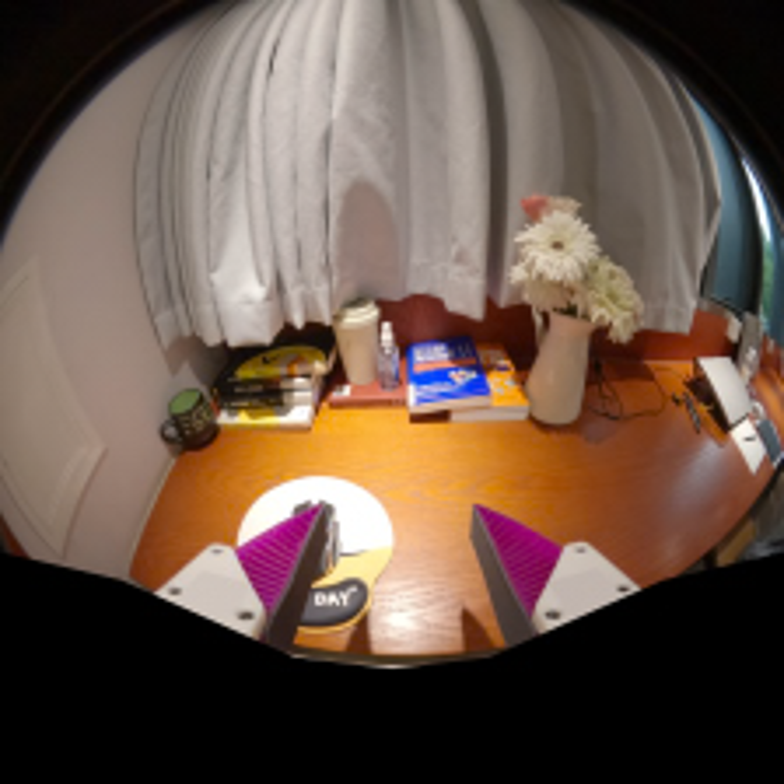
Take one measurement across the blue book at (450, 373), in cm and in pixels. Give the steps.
True size ≈ 13.5 cm
Endpoints: (412, 377), (482, 370)
Size in the image = √((482 - 412)² + (377 - 370)²) = 70 px
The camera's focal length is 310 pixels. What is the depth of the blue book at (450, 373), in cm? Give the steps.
Distance = focal length × true size / size in the image = 310 × 13.5 / 70 = 59.8 cm
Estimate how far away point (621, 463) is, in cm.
42.5
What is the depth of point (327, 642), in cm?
26.3
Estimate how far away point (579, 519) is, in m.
0.362
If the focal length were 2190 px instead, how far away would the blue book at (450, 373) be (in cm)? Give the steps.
Distance = focal length × true size / size in the image = 2190 × 13.5 / 70 = 422.4 cm
